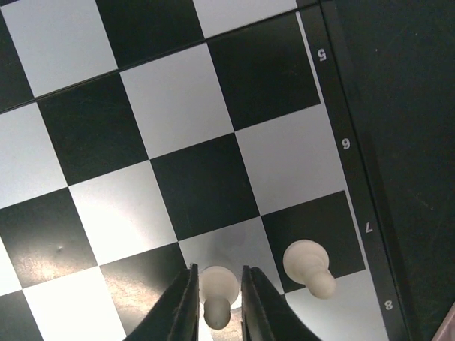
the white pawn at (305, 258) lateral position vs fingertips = Right: 29 millimetres.
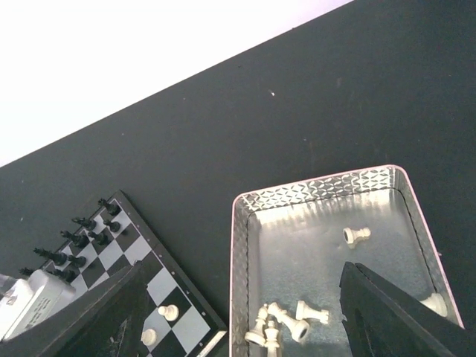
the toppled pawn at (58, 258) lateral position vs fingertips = Left: 260 millimetres.
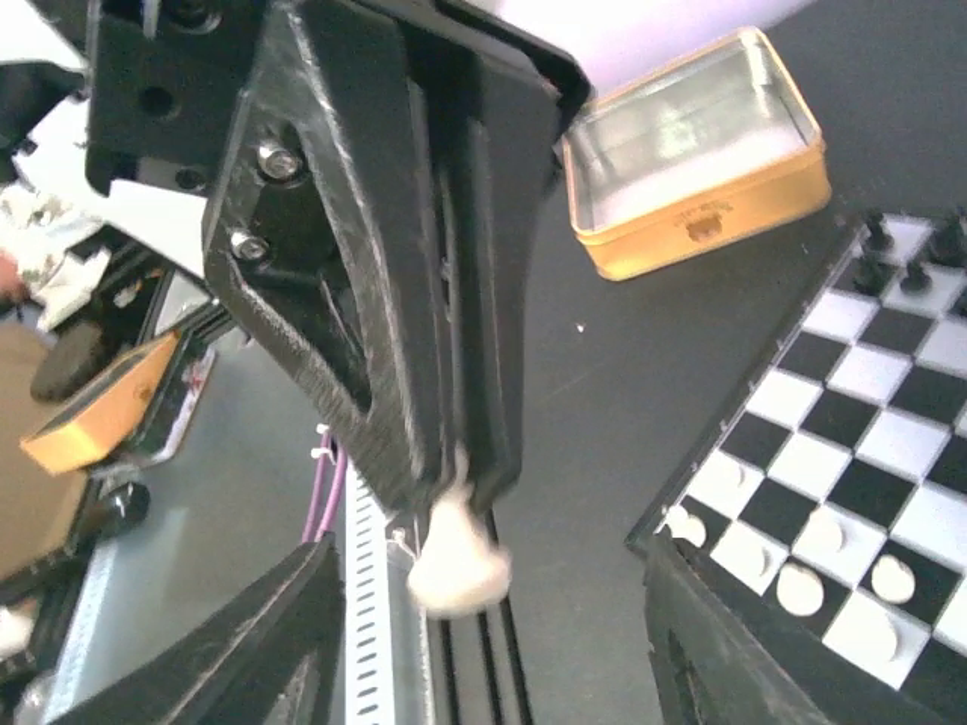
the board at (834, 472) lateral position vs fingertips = Right: 183 millimetres.
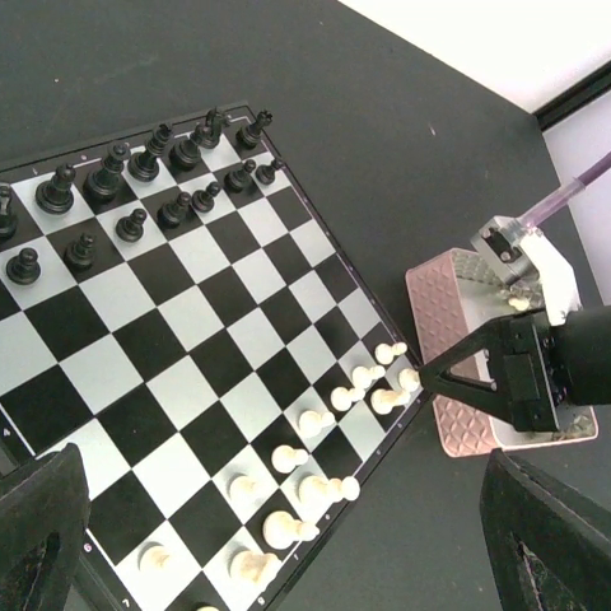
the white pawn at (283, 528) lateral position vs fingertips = Left: 3 millimetres.
